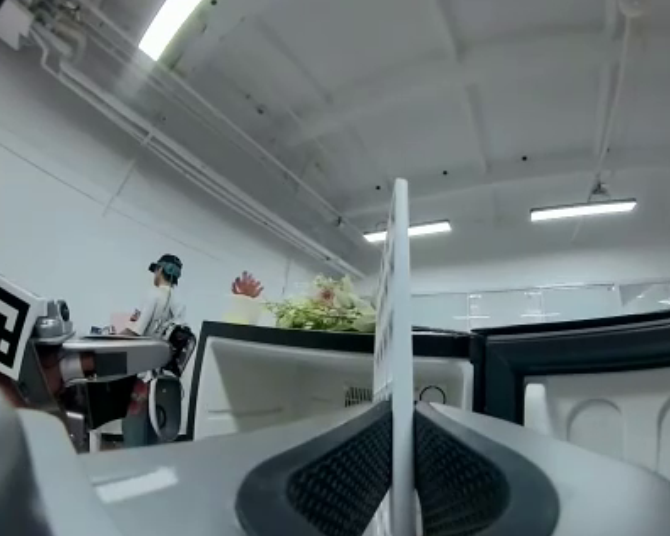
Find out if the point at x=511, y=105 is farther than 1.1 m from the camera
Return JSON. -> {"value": true}
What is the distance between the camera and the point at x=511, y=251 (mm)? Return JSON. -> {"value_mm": 3640}
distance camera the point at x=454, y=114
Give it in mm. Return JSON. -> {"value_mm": 2528}
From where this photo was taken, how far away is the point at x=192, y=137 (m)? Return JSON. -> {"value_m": 2.953}
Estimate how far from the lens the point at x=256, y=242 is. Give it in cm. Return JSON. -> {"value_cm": 393.5}
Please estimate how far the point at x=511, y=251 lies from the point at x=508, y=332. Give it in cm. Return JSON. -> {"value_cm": 450.6}
